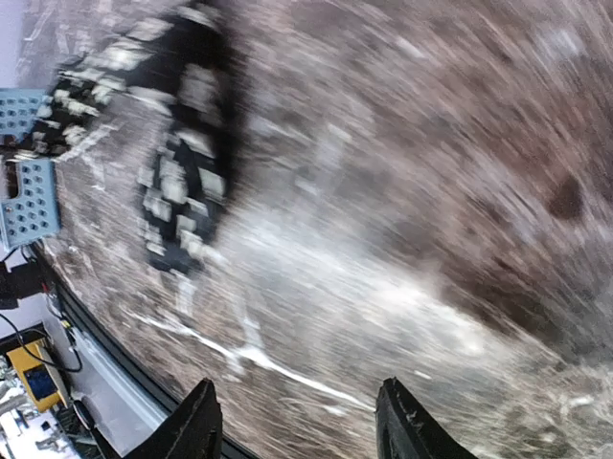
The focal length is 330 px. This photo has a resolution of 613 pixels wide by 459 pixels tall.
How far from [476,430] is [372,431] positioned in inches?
2.28

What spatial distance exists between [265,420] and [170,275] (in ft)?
0.403

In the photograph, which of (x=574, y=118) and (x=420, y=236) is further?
(x=420, y=236)

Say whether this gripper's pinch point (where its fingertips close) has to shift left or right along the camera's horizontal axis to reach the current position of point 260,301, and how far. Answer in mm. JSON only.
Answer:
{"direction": "left", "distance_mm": 21}

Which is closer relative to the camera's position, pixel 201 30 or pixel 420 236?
pixel 420 236

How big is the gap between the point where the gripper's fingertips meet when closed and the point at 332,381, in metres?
0.075

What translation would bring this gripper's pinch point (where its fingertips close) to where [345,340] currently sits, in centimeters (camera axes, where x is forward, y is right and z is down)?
(5.8, 2.3, 0.2)

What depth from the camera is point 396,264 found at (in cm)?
12.9

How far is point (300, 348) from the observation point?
168 mm

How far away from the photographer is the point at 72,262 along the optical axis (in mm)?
363

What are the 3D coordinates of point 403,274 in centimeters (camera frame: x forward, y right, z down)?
(12.8, 4.3, 1.8)

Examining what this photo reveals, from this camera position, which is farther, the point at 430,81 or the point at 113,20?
the point at 113,20

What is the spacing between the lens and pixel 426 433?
6.1cm

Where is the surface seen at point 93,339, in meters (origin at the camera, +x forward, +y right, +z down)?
(0.391, -0.294, 0.158)

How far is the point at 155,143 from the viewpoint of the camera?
199mm

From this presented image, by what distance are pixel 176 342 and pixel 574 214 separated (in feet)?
0.874

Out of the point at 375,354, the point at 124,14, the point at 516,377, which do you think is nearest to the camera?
the point at 516,377

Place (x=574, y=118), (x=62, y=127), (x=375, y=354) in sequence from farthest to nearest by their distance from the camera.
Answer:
(x=62, y=127) > (x=375, y=354) > (x=574, y=118)

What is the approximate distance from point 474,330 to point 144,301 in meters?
0.249

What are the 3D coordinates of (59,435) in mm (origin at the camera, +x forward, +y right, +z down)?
(2362, -2523, 2182)

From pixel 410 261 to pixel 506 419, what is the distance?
0.090 metres

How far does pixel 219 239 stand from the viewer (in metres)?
0.182

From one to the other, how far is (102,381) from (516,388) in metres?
0.545

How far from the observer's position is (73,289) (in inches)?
15.33

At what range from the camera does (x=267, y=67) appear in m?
0.140

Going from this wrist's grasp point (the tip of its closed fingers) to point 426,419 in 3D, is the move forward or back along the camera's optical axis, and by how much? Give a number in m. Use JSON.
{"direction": "back", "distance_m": 0.026}

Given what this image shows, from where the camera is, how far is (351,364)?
15.2 cm
